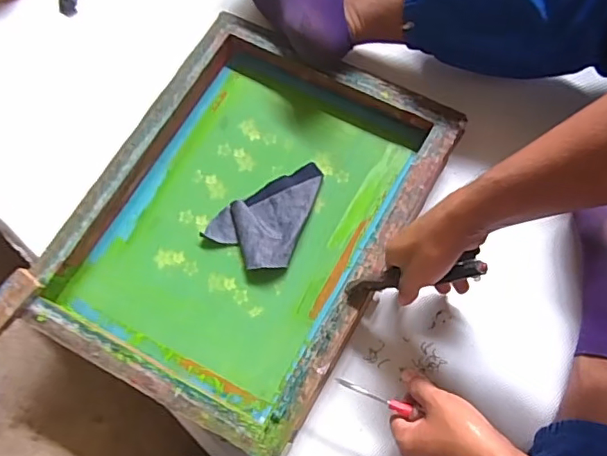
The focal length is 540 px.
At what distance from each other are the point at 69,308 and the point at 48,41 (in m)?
0.384

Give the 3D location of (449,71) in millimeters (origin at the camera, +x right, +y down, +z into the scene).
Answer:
(192, -201, 694)

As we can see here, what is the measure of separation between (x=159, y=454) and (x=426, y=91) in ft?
1.865

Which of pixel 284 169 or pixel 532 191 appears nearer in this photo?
pixel 532 191

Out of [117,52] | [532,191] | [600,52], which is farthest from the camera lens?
[117,52]

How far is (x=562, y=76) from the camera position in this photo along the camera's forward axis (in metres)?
0.646

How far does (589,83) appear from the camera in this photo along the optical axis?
2.110 feet

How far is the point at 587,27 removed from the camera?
1.825ft

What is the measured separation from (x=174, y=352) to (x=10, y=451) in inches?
10.03

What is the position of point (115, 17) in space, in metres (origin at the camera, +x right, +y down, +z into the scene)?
(-0.260, -0.297, 0.834)

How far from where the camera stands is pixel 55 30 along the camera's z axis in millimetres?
815

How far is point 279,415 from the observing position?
561mm

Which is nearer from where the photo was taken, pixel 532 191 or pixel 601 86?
pixel 532 191

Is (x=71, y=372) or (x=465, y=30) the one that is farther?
(x=71, y=372)

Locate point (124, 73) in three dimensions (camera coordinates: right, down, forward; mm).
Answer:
(-253, -222, 845)

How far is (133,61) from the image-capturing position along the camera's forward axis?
2.776 ft

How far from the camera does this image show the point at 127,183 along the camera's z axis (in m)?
0.702

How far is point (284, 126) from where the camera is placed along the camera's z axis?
2.348ft

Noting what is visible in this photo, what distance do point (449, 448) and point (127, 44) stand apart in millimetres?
709

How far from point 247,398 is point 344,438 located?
11.7 cm

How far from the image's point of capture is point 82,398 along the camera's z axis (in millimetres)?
711

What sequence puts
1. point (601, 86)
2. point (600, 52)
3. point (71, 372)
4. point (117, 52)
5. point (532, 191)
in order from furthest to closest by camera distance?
1. point (117, 52)
2. point (71, 372)
3. point (601, 86)
4. point (600, 52)
5. point (532, 191)

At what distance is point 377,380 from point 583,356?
0.724 feet
